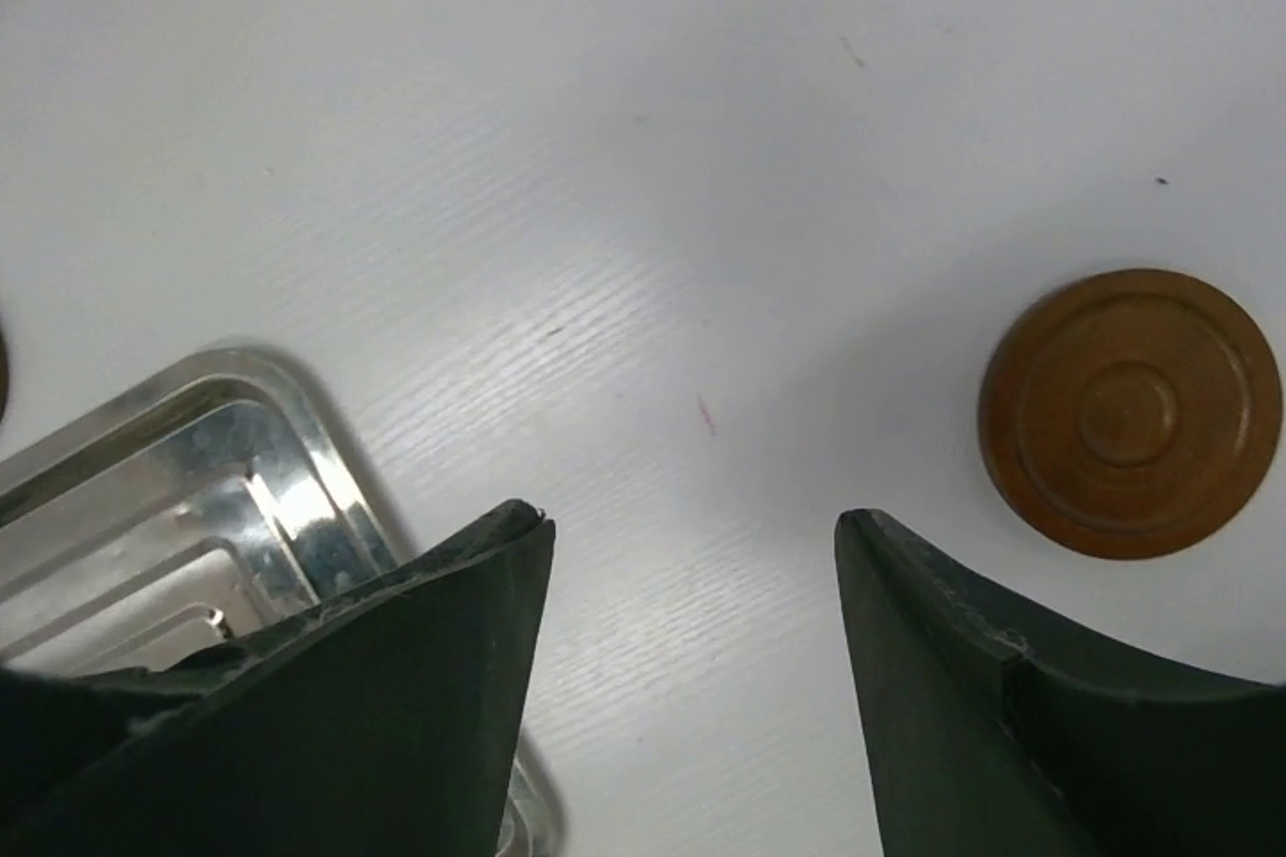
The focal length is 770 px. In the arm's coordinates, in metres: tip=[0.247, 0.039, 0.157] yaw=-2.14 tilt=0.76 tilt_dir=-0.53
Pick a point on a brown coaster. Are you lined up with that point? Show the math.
Brown coaster: pixel (1133, 388)
Where the gripper would land if lowered vertically: (706, 428)
Offset right in the image: about 0.159 m
Offset up in the image: about 0.019 m
Image right, in the arm's axes = (cos(yaw), sin(yaw)) = (cos(-2.14), sin(-2.14)) = (-0.539, -0.842)
Image up, in the arm's axes = (-sin(yaw), cos(yaw)) = (0.842, -0.539)
Move = offset right * image right + offset up * image up = 0.159 * (-0.539, -0.842) + 0.019 * (0.842, -0.539) = (-0.070, -0.144) m
New position = tip + move = (0.247, 0.039) + (-0.070, -0.144) = (0.177, -0.105) m
Distance to move = sqrt((-0.070)^2 + (-0.144)^2) = 0.160 m
Lined up (within 0.02 m)? 0.160 >= 0.02, so no
